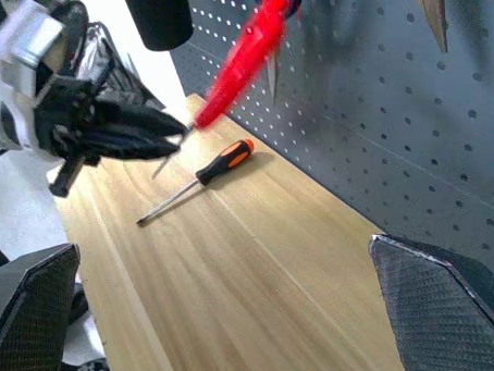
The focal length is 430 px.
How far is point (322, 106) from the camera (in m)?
0.42
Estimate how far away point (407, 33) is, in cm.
28.1
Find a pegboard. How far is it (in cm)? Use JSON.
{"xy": [396, 123], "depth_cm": 33.7}
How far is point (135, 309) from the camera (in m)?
0.44
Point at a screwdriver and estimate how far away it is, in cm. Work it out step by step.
Pixel: (237, 152)
Endpoints: (140, 226), (251, 142)
Size in the image = sqrt((251 - 140)^2 + (226 - 142)^2) = 139 px
Real size: about 17.7 cm
Depth = focal length * real size / size in the image = 430 * 17.7 / 139 = 54.8 cm
